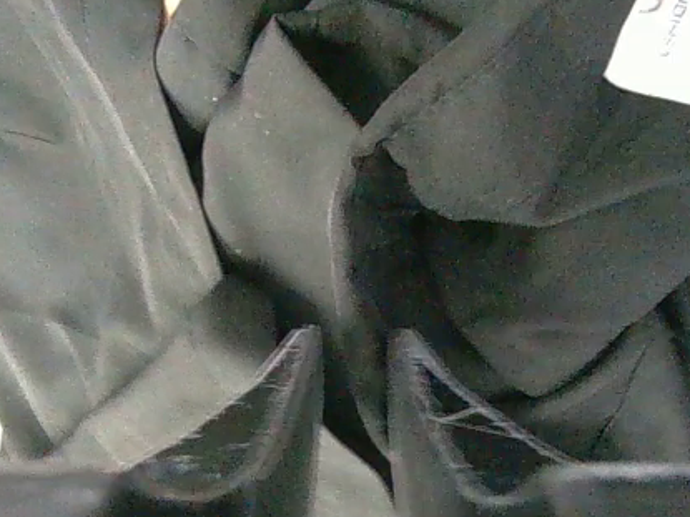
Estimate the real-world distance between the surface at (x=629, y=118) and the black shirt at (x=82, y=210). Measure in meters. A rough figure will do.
0.23 meters
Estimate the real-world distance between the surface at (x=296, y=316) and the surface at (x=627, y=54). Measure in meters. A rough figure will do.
0.11 meters
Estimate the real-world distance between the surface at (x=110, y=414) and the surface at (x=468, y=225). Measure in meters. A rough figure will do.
0.18 meters
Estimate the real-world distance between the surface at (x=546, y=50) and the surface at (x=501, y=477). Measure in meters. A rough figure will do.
0.08 meters
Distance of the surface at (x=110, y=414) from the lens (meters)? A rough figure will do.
0.26 meters
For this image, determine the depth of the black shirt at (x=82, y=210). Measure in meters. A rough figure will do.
0.28 meters
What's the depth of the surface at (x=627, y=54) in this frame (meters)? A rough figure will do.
0.13 meters
